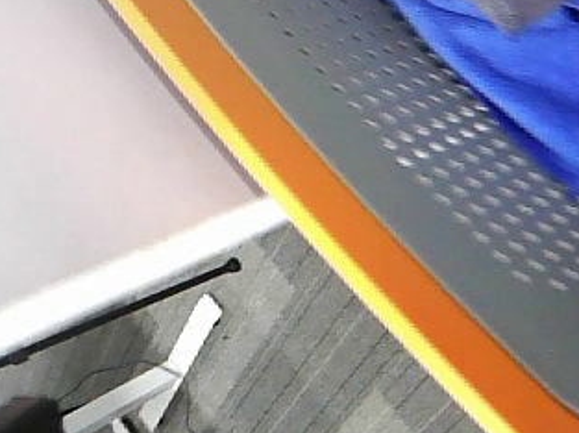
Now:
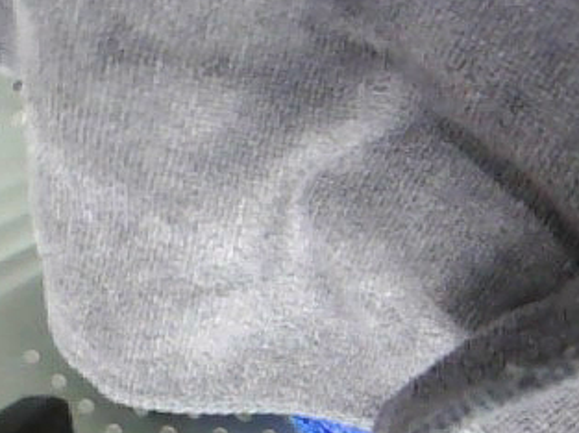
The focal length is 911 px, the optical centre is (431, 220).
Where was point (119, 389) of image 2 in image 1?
out of view
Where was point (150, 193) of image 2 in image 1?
out of view
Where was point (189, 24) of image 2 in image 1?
out of view
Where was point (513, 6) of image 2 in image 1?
out of view
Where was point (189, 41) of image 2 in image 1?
out of view
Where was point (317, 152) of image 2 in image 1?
out of view
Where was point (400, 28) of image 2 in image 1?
out of view
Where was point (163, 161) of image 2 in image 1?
out of view
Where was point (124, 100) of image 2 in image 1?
out of view
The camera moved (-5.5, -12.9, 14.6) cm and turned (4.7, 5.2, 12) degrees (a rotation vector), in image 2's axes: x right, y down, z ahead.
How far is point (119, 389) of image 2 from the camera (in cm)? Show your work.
Match in image 1: out of view, so can't triangulate
Estimated depth ≈ 21.5 cm
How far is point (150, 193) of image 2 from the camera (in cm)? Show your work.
Match in image 1: out of view, so can't triangulate
Estimated depth ≈ 17.5 cm
